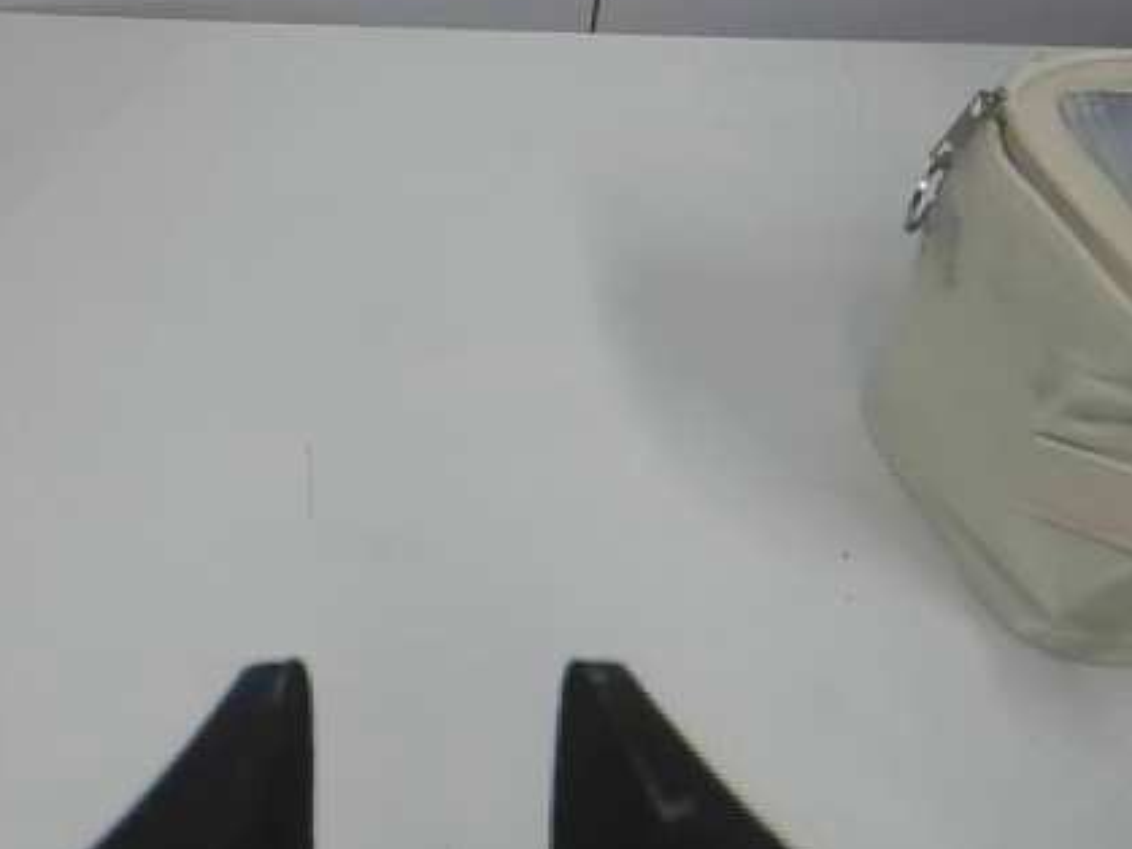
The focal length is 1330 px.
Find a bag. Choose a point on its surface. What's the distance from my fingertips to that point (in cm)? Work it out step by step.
Where the fingertips would meet: pixel (432, 781), depth ≈ 12.0 cm
Bag: pixel (1076, 382), depth ≈ 38.1 cm
Ahead = object depth − fingertip depth = 38.1 − 12.0 = 26.1 cm
Right of the fingertips ≈ 18.9 cm
Down from the fingertips ≈ -3.7 cm
Distance = √(ahead² + right² + down²) = √(26.1² + 18.9² + (-3.7)²) = 32.4 cm
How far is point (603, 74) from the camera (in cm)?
68.6
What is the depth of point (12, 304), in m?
0.549
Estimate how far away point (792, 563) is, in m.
0.460
